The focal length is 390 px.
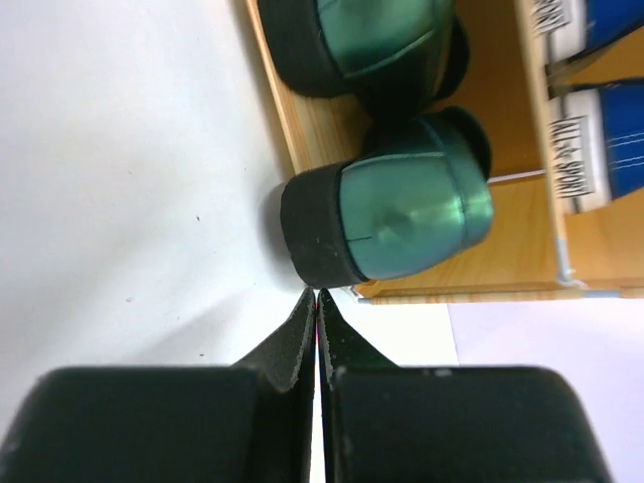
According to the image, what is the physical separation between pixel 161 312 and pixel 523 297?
0.183m

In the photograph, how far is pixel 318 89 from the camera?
254 millimetres

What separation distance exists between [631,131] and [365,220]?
13.5cm

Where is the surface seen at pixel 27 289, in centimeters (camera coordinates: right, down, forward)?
(-9.9, 1.6, 13.2)

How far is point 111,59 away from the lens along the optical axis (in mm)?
166

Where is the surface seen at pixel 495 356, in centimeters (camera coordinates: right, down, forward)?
(25.1, 16.3, 55.9)

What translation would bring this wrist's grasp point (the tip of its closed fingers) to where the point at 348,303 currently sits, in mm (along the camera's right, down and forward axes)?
(25, 29, 171)

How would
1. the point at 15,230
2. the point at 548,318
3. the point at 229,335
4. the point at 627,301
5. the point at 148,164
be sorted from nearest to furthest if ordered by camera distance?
the point at 15,230 < the point at 148,164 < the point at 229,335 < the point at 627,301 < the point at 548,318

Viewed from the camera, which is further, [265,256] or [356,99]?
[356,99]

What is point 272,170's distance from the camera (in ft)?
0.833

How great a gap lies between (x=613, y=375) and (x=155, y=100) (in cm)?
59.5

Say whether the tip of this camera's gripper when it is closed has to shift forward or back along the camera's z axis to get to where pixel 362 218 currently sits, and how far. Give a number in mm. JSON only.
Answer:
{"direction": "forward", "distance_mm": 56}

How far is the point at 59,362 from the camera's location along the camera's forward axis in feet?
0.451

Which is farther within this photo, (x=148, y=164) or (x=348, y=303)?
(x=348, y=303)

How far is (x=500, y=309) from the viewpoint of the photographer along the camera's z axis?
0.532 m

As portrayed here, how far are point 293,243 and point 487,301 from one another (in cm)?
11.4

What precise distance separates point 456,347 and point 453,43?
44.2 centimetres

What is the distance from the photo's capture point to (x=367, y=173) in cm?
21.1

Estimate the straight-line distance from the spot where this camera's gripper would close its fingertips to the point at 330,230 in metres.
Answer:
0.068

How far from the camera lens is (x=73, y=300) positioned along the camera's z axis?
0.472 feet

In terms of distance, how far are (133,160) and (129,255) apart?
0.042 m

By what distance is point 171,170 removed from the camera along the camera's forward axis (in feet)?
0.614

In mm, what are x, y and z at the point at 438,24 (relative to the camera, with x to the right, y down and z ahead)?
(63, -116, 208)

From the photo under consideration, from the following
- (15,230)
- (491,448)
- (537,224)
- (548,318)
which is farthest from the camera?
(548,318)

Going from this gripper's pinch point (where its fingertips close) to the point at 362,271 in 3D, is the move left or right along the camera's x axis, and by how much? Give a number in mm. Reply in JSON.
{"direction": "right", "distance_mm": 26}

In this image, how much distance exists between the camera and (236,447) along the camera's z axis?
3.1cm

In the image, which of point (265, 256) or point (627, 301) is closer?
point (265, 256)
